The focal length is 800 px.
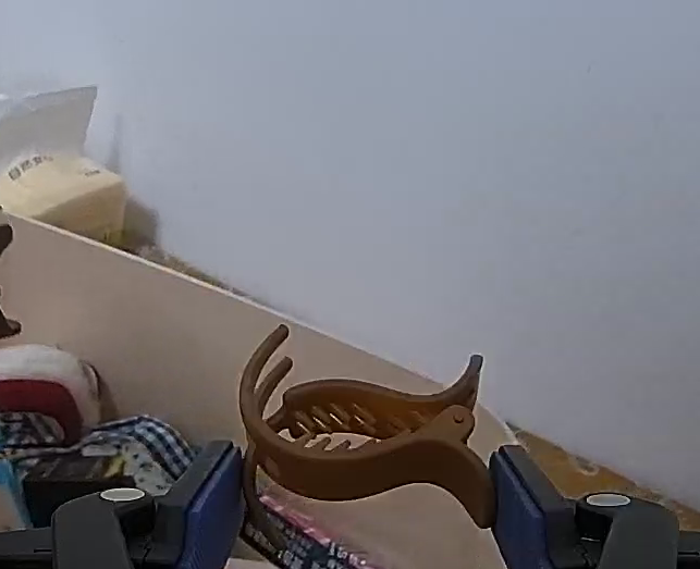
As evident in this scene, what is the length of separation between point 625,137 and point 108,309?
0.871 feet

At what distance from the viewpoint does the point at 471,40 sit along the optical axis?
0.40m

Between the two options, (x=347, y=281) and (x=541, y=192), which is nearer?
(x=541, y=192)

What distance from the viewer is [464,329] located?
47.7cm

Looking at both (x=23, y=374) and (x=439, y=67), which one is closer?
(x=23, y=374)

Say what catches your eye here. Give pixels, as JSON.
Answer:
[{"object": "lighter brown clip", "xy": [373, 436]}]

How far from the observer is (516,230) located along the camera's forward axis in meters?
0.44

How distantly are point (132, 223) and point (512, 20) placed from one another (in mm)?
305

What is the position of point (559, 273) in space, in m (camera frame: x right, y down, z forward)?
(0.114, -0.005, 0.436)

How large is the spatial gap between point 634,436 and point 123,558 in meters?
0.43

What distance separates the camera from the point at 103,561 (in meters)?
0.08

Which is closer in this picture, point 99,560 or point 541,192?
point 99,560

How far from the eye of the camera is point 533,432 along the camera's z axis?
1.592 ft

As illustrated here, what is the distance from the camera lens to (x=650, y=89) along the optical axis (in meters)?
0.37

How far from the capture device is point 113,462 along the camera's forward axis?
34.0cm

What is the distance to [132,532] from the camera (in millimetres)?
93

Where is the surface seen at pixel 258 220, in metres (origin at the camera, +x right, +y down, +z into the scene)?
(-0.058, -0.040, 0.511)

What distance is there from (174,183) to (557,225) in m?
0.25
